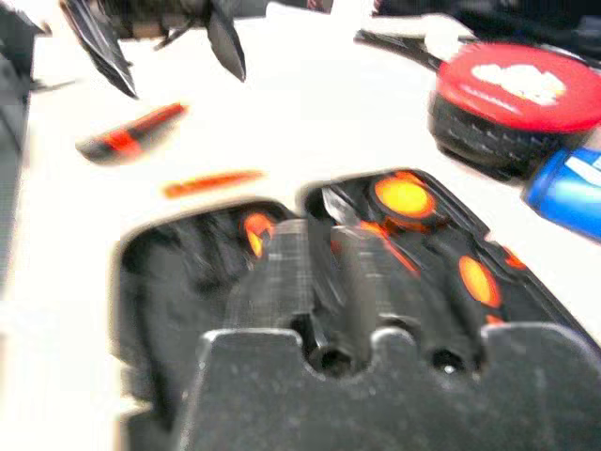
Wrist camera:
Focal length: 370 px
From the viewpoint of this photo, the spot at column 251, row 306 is 2.8 in away.
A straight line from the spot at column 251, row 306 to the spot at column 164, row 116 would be 15.4 in long.
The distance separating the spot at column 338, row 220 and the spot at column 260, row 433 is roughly 8.1 in.
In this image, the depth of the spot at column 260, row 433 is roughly 2.0 in.
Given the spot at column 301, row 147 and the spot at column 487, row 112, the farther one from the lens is the spot at column 301, row 147.
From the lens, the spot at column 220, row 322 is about 7.4 in away.
